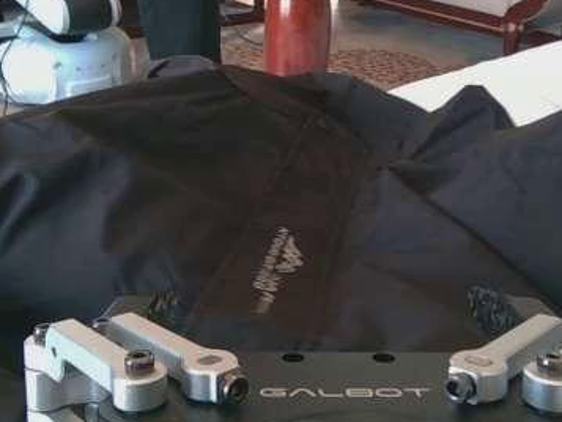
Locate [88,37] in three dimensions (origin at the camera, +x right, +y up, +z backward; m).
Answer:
(-0.722, 0.656, -2.282)

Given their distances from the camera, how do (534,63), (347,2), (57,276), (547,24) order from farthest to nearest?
(347,2), (547,24), (534,63), (57,276)

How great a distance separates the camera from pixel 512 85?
794 mm

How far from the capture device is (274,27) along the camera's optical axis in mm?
874

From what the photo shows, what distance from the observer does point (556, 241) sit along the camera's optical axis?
34.8 centimetres

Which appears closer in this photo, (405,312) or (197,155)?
(405,312)

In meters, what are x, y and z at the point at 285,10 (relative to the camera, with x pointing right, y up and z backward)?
(0.007, 0.281, -0.842)

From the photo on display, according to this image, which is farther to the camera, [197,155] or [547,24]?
[547,24]

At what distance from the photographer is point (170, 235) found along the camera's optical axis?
356 millimetres

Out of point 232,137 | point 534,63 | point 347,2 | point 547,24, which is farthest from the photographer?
point 347,2

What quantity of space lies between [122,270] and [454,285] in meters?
0.18

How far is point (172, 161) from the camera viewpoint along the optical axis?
0.41 meters

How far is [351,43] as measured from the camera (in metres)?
3.44

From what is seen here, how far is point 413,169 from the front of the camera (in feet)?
1.51

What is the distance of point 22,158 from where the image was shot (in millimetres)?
350

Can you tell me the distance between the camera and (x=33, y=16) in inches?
87.29

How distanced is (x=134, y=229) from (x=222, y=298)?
6.4 cm

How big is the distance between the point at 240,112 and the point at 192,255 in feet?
0.55

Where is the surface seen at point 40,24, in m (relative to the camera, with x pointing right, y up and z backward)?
(-0.896, 0.695, -2.252)

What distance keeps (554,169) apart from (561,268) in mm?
65

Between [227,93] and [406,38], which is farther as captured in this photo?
[406,38]

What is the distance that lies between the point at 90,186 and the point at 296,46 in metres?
0.56

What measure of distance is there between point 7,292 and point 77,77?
2.12 metres
